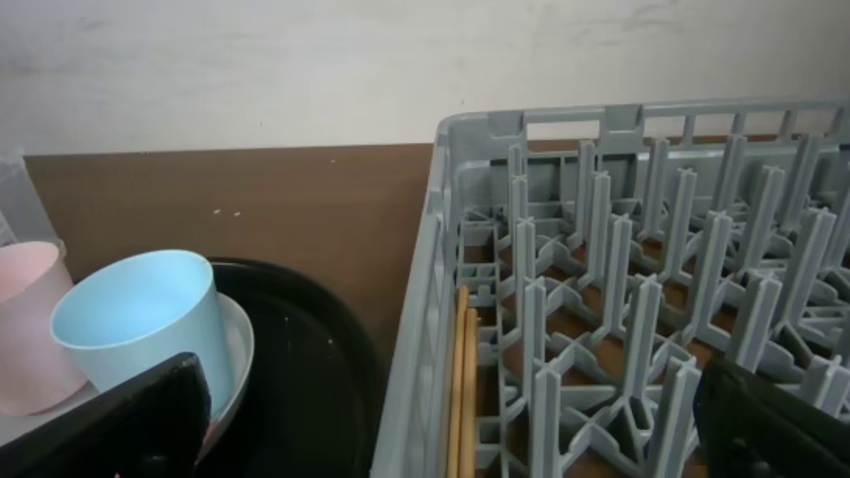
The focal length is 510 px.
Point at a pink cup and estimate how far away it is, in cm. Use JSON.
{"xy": [28, 368], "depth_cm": 27.8}
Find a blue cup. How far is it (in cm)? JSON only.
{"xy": [134, 316], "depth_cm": 28.2}
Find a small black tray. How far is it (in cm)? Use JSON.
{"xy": [301, 433], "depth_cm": 28.2}
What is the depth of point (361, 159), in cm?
61.1
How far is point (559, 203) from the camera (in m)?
0.448
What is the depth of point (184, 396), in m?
0.088
